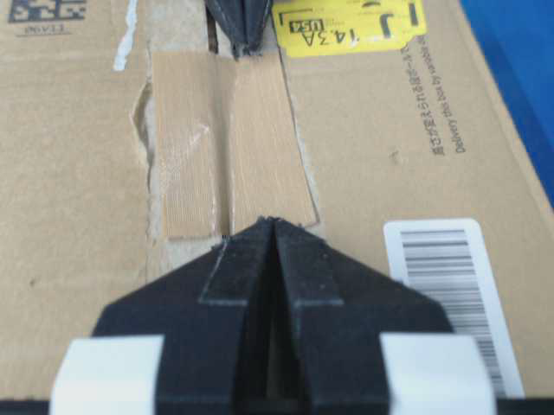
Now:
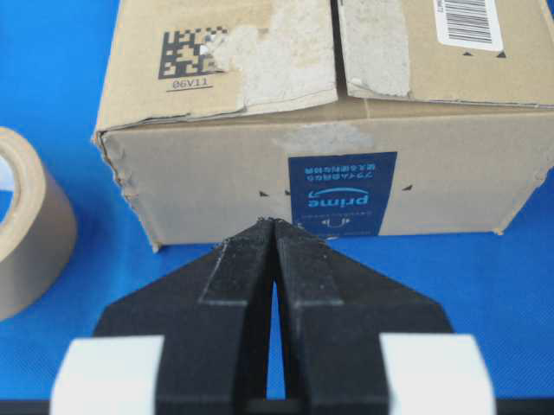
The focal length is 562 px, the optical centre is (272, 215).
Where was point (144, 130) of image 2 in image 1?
out of view
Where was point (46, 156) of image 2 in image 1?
out of view
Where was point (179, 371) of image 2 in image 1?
on the gripper
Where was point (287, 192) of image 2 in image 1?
out of view
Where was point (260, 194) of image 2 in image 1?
out of view
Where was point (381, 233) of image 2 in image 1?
out of view
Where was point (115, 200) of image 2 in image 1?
out of view
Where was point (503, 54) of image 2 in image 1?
out of view
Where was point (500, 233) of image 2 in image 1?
out of view
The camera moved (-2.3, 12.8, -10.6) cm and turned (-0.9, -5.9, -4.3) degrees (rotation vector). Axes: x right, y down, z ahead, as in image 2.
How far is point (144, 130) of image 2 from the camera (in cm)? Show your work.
In image 1: out of view, so can't triangulate
Depth by eye ≈ 23.1 cm
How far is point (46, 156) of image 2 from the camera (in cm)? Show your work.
In image 1: out of view, so can't triangulate
Depth by eye ≈ 36.0 cm
